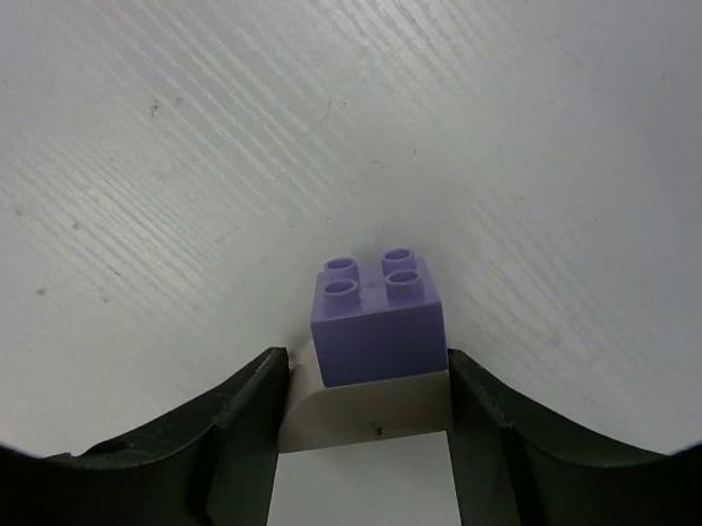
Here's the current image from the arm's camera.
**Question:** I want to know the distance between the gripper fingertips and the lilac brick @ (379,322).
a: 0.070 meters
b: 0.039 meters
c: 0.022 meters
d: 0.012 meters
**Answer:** b

